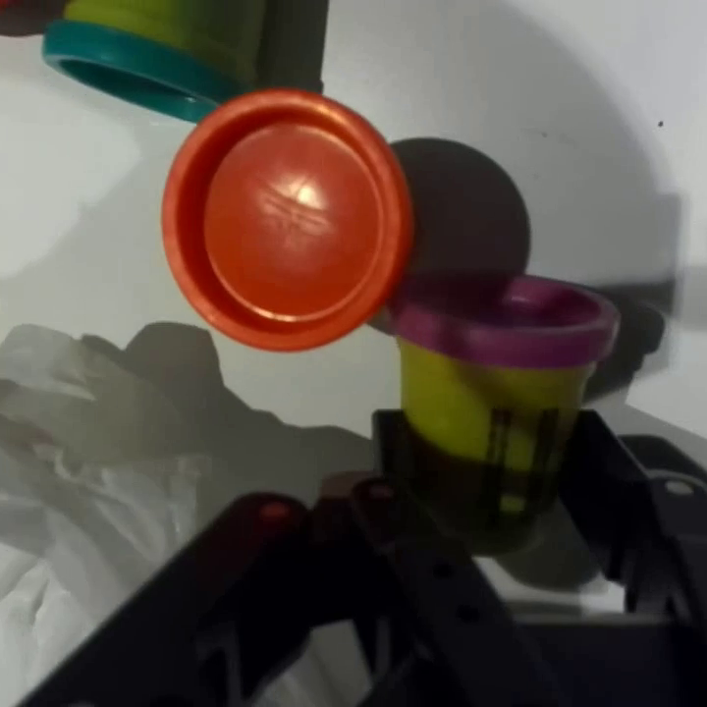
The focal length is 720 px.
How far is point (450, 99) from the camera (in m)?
0.183
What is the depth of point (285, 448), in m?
0.214
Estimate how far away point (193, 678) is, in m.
0.087
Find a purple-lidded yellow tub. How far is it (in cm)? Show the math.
Location: (495, 393)
Edges: (399, 370), (570, 436)
Size in the image = √((570 − 399)² + (436 − 370)²) = 183 px
True size ≈ 3.9 cm
Depth = focal length × true size ÷ size in the image = 720 × 3.9 ÷ 183 = 15.3 cm
